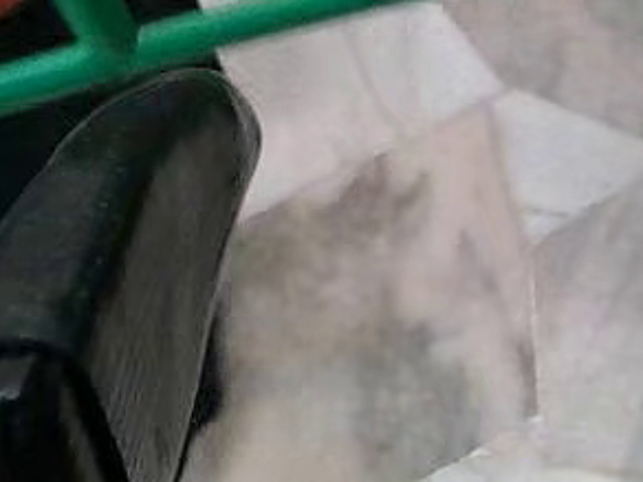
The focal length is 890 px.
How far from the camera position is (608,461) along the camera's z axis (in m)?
0.73

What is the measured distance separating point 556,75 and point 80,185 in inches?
35.68

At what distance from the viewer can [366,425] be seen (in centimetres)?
78.6

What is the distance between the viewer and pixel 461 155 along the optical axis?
89.5 cm

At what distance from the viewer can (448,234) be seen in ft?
2.81

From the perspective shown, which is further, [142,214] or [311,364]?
[311,364]

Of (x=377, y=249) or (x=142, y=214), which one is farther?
(x=377, y=249)

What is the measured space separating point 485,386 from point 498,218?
0.17 m

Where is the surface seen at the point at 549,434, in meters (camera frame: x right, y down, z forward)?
(0.190, 0.159, 0.751)

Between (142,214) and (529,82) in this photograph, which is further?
(529,82)

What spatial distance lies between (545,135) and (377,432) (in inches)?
13.36

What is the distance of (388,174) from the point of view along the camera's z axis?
0.90m

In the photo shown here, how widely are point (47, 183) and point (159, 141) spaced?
10 mm

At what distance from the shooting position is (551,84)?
914 millimetres

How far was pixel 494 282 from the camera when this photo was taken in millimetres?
826

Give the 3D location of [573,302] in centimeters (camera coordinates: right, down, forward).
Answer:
(22.8, 5.5, 80.1)

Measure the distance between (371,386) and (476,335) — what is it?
0.341ft

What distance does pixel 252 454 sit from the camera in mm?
794

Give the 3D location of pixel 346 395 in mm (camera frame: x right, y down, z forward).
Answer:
(24, 133, 802)

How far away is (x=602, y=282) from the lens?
0.81 m

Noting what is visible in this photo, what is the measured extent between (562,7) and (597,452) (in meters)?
0.49
